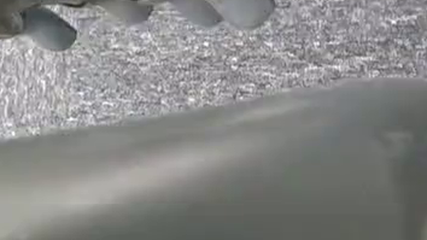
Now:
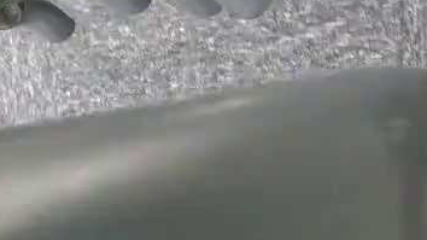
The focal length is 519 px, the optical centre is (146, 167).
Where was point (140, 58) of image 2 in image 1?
[159, 67]
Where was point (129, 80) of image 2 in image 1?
[146, 88]
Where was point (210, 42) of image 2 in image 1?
[233, 61]
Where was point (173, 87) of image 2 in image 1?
[189, 101]
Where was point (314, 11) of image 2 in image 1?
[344, 43]
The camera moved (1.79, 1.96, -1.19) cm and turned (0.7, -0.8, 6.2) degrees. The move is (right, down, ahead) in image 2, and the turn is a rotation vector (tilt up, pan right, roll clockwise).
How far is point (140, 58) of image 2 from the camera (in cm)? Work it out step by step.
In image 1: (159, 67)
Lens distortion: small
With the camera's turn undone = (159, 67) rotated by (-0.7, 0.8, -6.2) degrees = (156, 72)
Disparity in x = 156 − 140 = 16 px
Pixels from centre = 156 − 146 = 10 px
Depth = (focal length × move right − pixels from centre × move ahead) ÷ disparity = (519 × 1.79 − 10 × (-1.19)) ÷ 16 = (929.01 − (-11.9)) ÷ 16 = 940.91 ÷ 16 = 58.8 cm
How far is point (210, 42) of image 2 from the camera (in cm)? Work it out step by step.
In image 1: (233, 61)
Lens distortion: small
With the camera's turn undone = (233, 61) rotated by (-0.7, 0.8, -6.2) degrees = (229, 58)
Disparity in x = 229 − 210 = 19 px
Pixels from centre = 229 − 146 = 83 px
Depth = (focal length × move right − pixels from centre × move ahead) ÷ disparity = (519 × 1.79 − 83 × (-1.19)) ÷ 19 = (929.01 − (-98.77)) ÷ 19 = 1027.78 ÷ 19 = 54.1 cm
